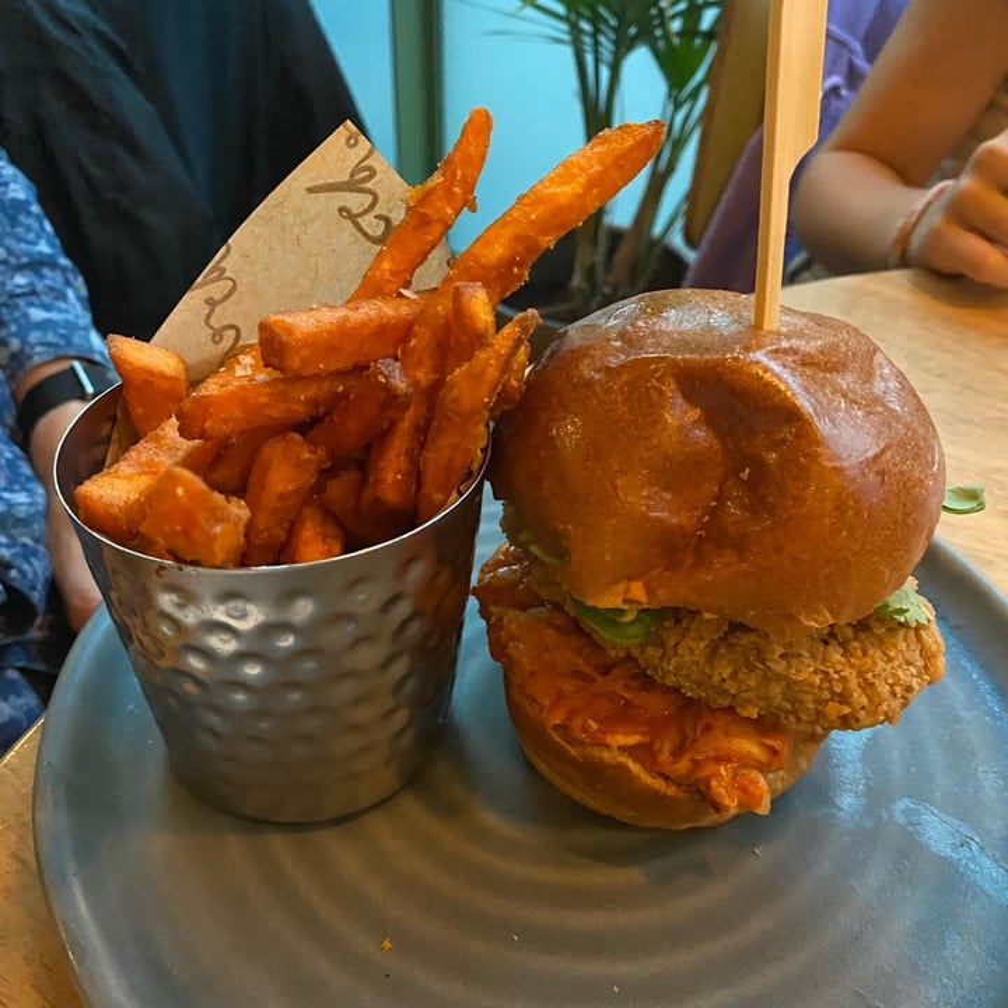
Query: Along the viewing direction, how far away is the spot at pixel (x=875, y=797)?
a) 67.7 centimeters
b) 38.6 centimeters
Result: b) 38.6 centimeters
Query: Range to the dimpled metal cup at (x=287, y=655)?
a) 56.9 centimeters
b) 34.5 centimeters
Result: b) 34.5 centimeters
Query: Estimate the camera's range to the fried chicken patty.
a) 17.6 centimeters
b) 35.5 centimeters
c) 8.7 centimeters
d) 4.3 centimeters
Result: b) 35.5 centimeters
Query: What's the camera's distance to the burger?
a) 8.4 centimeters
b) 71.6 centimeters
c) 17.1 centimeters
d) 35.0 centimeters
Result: d) 35.0 centimeters
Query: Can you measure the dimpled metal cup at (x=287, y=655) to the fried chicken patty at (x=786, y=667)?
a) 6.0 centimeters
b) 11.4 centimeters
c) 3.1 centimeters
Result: b) 11.4 centimeters
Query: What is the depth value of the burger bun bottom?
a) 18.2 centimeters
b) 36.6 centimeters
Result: b) 36.6 centimeters
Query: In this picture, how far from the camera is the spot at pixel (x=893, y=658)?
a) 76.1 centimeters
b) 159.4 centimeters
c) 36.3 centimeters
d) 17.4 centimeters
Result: c) 36.3 centimeters
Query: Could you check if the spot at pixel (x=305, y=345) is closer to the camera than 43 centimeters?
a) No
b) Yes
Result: b) Yes
